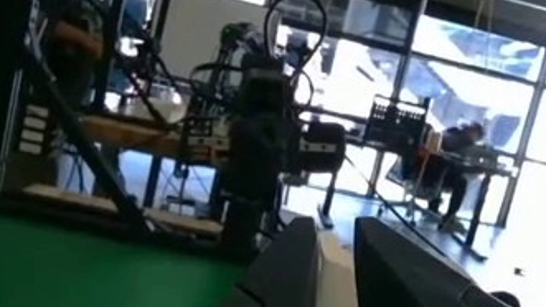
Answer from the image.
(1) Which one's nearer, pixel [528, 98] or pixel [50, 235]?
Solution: I'd say pixel [50, 235].
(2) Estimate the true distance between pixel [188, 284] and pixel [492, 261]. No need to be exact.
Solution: roughly 375 centimeters
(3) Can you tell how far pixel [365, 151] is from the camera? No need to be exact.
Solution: It's 406 centimeters away.
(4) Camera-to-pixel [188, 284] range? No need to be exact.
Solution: Maybe 65 centimeters.
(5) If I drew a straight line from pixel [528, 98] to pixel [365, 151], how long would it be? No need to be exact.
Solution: That's roughly 165 centimeters.
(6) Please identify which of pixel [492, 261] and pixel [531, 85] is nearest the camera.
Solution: Pixel [492, 261] is closer.
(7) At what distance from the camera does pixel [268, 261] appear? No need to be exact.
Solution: Its depth is about 9 centimeters.
